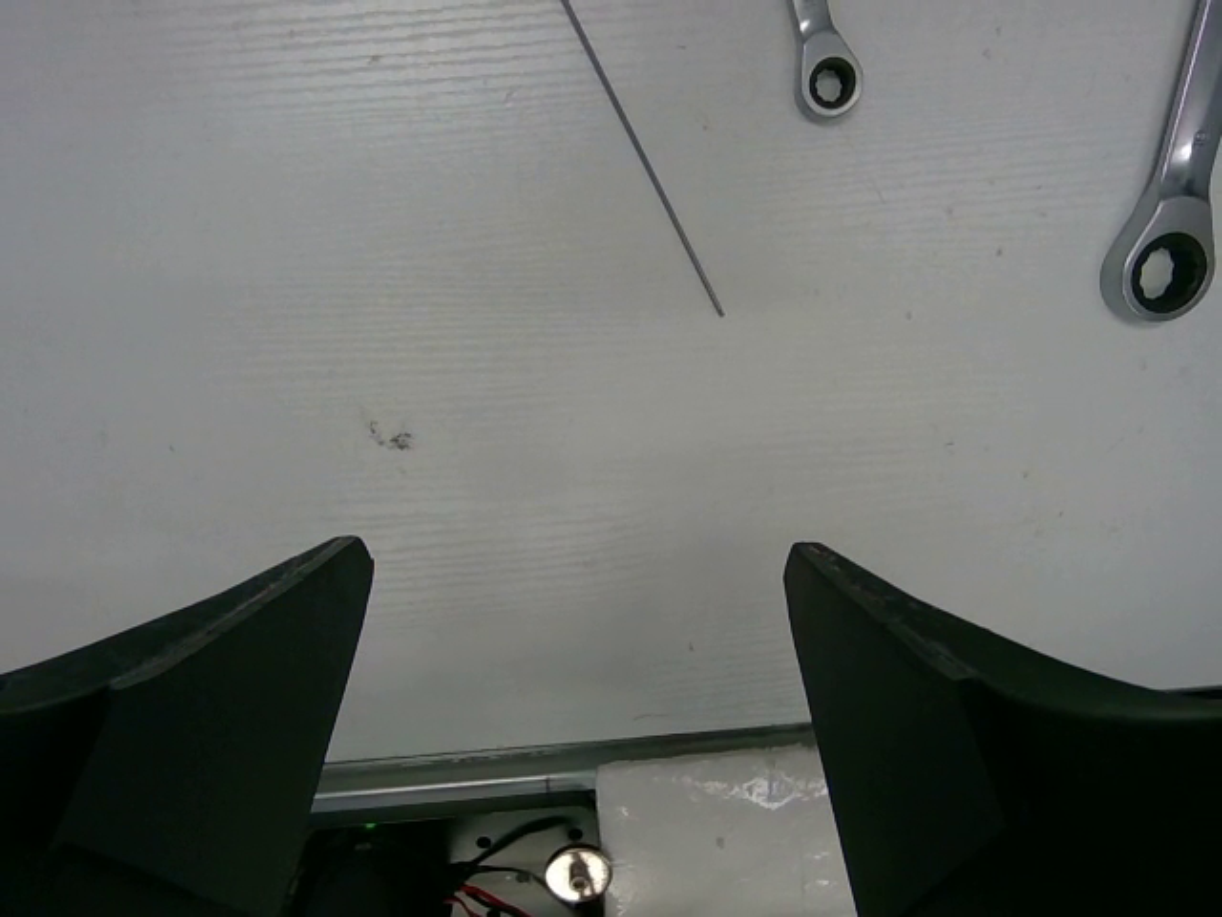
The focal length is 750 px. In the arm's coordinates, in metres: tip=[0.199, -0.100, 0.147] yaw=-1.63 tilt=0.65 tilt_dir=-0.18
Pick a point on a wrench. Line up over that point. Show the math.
Wrench: at (829, 71)
Where the gripper would land: (557, 429)
Offset right in the image: about 0.094 m
Offset up in the image: about 0.125 m
Image right, in the arm's axes = (cos(yaw), sin(yaw)) = (cos(-1.63), sin(-1.63)) = (-0.059, -0.998)
Image up, in the arm's axes = (-sin(yaw), cos(yaw)) = (0.998, -0.059)
Move = offset right * image right + offset up * image up = 0.094 * (-0.059, -0.998) + 0.125 * (0.998, -0.059) = (0.119, -0.101) m
Target = tip + move = (0.199, -0.100) + (0.119, -0.101) = (0.318, -0.201) m
Length of the move = sqrt(0.119^2 + (-0.101)^2) = 0.156 m
Lined up to begin with (within 0.02 m)? 0.156 >= 0.02, so no
